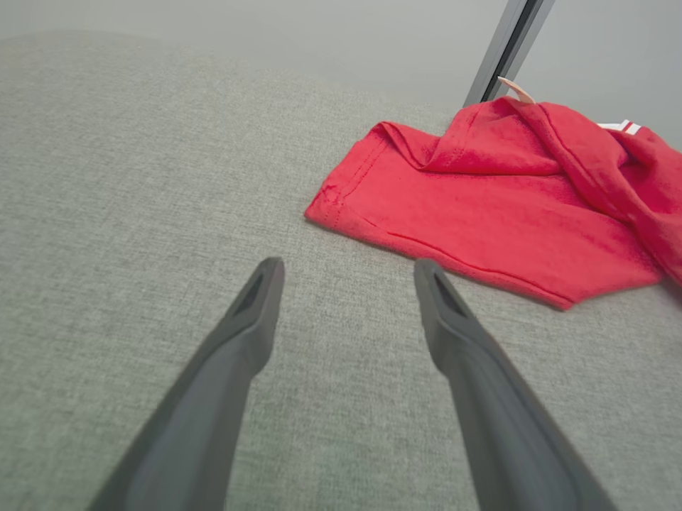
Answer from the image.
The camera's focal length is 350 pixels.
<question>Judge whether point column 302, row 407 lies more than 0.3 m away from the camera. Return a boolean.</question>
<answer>false</answer>
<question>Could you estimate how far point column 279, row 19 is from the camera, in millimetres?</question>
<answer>582 mm</answer>
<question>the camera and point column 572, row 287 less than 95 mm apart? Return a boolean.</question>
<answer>false</answer>
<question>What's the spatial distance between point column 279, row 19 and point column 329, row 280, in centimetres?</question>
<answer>60.1 cm</answer>
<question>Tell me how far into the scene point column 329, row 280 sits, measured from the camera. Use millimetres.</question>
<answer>158 mm</answer>
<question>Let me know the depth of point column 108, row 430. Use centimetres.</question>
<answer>11.0 cm</answer>
